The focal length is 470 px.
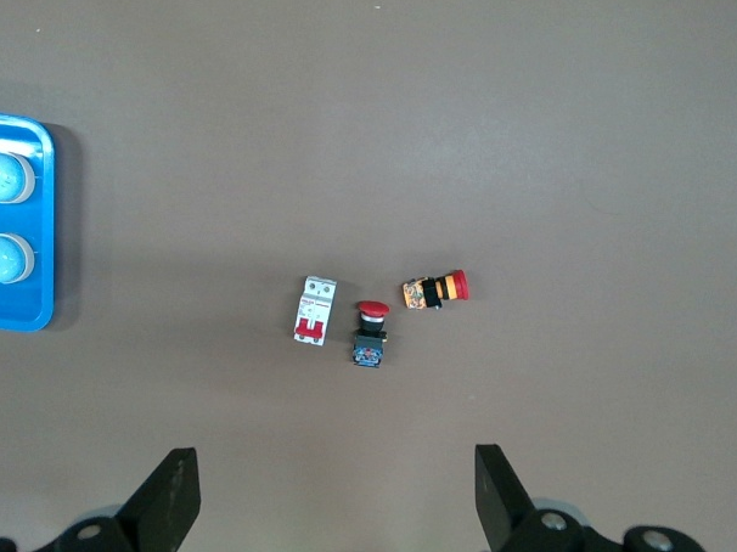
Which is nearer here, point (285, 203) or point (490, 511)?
point (490, 511)

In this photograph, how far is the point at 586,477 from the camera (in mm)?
630

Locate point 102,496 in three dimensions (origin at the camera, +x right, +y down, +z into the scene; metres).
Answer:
(-0.377, 0.313, 0.656)

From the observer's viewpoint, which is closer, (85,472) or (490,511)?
(490,511)

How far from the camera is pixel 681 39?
0.54 m

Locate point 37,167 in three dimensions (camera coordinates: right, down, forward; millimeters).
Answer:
(-414, -136, 584)

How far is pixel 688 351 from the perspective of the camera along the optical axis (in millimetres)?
598

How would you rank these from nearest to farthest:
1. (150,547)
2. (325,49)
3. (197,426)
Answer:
(150,547) < (325,49) < (197,426)

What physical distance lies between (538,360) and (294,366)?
316 mm

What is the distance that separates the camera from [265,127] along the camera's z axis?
570 millimetres

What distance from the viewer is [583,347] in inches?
23.67

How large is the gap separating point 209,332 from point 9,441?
33.6 centimetres

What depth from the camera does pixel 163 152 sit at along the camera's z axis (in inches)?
22.76

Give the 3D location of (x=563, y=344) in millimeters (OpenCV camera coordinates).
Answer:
(250, 88, 601)

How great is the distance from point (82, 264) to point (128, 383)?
0.17 metres

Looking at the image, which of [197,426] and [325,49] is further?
[197,426]

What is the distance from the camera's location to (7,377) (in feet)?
2.07

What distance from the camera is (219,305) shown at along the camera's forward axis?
60.6 cm

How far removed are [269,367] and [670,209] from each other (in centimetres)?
54.0

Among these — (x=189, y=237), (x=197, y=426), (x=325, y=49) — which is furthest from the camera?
(x=197, y=426)

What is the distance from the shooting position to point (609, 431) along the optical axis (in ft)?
2.03

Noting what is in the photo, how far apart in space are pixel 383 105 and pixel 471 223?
177 millimetres

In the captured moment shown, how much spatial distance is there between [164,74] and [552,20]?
18.11 inches
